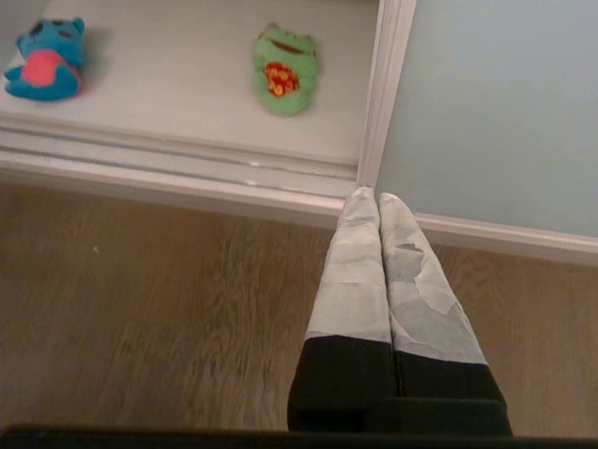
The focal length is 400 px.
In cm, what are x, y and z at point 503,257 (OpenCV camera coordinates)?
(37.9, 6.2, 71.5)

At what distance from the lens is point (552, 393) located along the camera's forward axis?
0.618 metres

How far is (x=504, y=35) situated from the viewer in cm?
35.1

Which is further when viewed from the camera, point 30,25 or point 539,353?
point 30,25

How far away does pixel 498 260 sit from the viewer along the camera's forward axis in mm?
714

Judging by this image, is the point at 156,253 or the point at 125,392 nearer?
the point at 125,392

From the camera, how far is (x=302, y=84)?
0.745 m

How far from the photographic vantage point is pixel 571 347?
0.646m

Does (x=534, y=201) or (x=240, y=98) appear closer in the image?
(x=534, y=201)

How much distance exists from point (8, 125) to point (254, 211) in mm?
482

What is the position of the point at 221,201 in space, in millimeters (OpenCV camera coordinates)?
(-139, -42, 750)

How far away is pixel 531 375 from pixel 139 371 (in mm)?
640

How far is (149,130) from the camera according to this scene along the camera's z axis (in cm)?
76.8

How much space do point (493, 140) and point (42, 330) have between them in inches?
29.60

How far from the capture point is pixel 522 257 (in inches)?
28.09

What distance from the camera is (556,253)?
0.688 metres

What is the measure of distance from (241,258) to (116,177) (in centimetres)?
26.3
